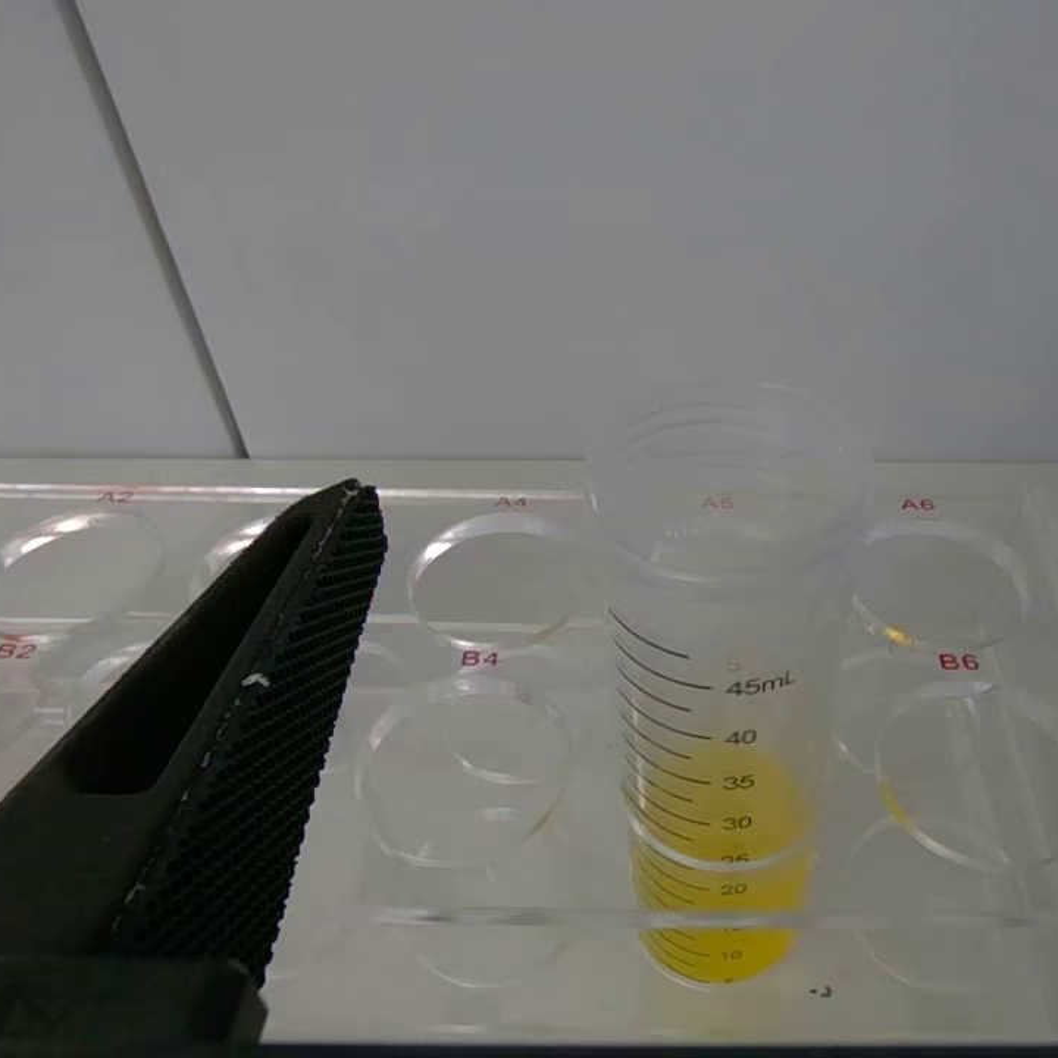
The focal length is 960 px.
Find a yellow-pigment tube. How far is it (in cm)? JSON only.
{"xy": [720, 691], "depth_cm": 10.6}
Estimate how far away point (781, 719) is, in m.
0.112
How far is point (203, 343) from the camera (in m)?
0.270
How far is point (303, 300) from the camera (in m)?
0.259
